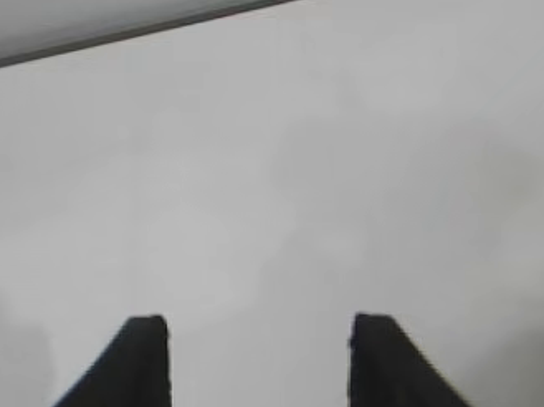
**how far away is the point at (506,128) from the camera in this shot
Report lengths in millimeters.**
The depth is 333 mm.

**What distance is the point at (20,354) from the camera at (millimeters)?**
259 mm.

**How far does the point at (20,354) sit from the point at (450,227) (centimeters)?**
Close to 15.5 cm.

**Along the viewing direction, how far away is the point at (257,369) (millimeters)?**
The camera is 277 mm from the point at (257,369).

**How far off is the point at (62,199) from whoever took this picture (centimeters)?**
27.6 cm, roughly.

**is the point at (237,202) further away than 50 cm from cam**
no

